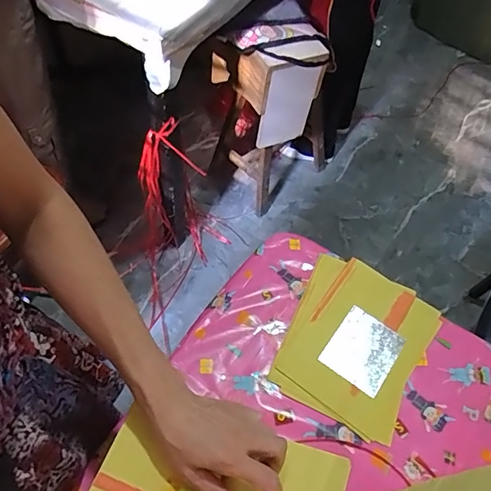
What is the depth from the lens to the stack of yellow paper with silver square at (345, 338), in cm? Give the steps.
Edge pixels: (385, 277), (325, 415)
Physical size across the view: about 22.2 cm
Apparent size = sqrt((385 - 325)^2 + (415 - 277)^2) = 150 px
Focal length: about 460 px
Distance = focal length * physical size / apparent size = 460 * 22.2 / 150 = 68.1 cm
